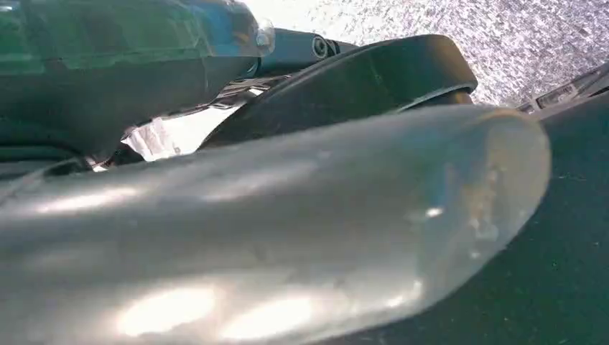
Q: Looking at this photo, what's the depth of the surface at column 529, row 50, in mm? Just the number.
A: 302
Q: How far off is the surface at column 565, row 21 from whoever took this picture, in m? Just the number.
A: 0.278
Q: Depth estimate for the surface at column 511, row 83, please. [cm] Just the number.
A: 31.9
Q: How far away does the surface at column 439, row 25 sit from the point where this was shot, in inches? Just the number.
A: 14.1
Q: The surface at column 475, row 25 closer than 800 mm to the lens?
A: yes
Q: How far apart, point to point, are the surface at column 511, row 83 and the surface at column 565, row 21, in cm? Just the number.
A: 6.5
